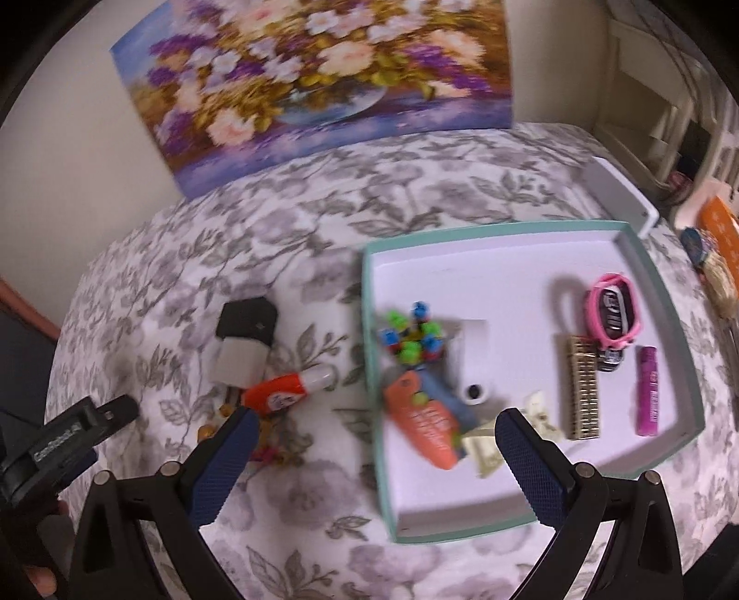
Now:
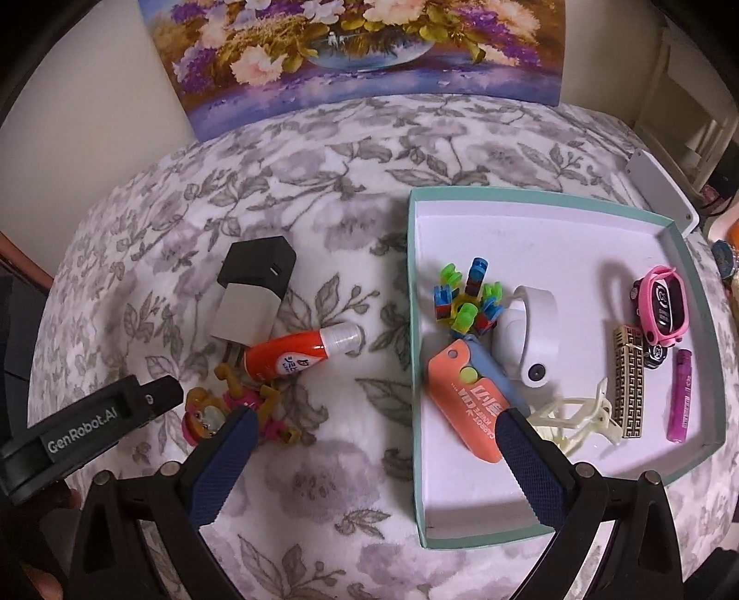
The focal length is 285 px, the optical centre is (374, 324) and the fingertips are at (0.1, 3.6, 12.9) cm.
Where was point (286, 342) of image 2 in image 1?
[274, 383]
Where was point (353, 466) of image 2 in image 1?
[336, 481]
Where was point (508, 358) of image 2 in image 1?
[455, 382]
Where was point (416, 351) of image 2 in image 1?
[375, 384]
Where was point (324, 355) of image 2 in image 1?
[305, 392]
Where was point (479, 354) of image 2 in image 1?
[428, 381]
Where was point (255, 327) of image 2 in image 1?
[249, 372]
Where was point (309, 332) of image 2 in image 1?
[292, 374]
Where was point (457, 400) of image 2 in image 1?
[411, 420]
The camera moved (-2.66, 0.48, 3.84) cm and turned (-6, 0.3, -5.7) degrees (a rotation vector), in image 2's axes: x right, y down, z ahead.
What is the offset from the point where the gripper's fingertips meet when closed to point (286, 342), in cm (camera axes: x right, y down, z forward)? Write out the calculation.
Same point in image 1: (274, 383)
Lens distortion: too large to triangulate
Depth ≈ 16.8 cm
Right of the camera = (x − centre x) × depth ÷ focal length = (286 − 374) × 16.8 ÷ 285 = -5.2 cm
Down from the camera = (y − centre y) × depth ÷ focal length = (342 − 324) × 16.8 ÷ 285 = 1.1 cm
From the fingertips = (right, down, depth) − fingertips = (-5.2, 1.1, 16.8) − (0.1, 3.6, 12.9) = (-5.3, -2.5, 3.9) cm
Would closing now pinch that exact spot? no
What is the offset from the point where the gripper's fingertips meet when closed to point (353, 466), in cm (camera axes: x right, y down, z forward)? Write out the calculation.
Same point in image 1: (336, 481)
Lens distortion: too large to triangulate
Depth ≈ 15.9 cm
Right of the camera ≈ -1.3 cm
Down from the camera ≈ 8.7 cm
From the fingertips = (right, down, depth) − fingertips = (-1.3, 8.7, 15.9) − (0.1, 3.6, 12.9) = (-1.4, 5.1, 3.0) cm
Would closing now pinch that exact spot? no
